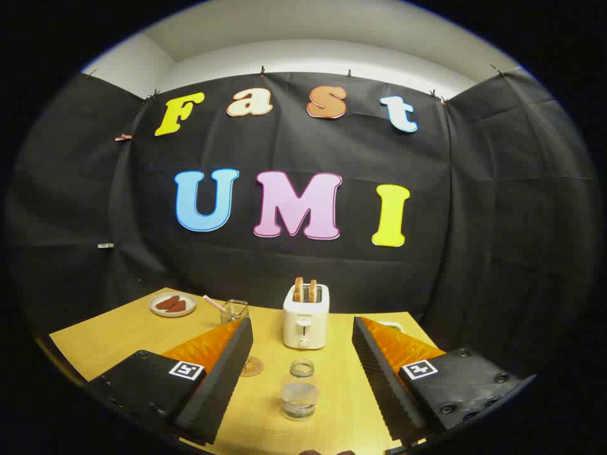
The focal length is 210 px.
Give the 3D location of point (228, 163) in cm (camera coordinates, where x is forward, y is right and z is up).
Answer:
(82.5, -32.6, 32.0)

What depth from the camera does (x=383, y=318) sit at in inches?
26.07

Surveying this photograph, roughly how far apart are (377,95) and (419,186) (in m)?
0.584

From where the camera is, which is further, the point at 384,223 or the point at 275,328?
the point at 384,223

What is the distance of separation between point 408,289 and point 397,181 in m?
0.549

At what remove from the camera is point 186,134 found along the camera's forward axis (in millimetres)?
839

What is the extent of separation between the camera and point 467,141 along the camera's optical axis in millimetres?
670

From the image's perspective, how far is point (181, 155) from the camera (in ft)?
2.742

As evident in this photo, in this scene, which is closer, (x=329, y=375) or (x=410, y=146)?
(x=329, y=375)

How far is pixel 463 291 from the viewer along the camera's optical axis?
0.672m

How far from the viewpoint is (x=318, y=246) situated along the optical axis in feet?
2.647

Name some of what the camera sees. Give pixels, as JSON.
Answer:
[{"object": "black cloth wall", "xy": [496, 220]}, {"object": "wooden table", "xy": [123, 335]}, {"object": "white wall", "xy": [306, 54]}]

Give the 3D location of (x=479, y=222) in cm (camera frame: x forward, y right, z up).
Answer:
(64.8, 75.1, 3.5)

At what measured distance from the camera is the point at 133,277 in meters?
0.838

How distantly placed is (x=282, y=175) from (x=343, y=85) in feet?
2.193

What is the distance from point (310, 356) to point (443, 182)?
37.93 inches

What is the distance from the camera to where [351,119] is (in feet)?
2.663

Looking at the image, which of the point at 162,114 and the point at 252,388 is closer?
the point at 252,388
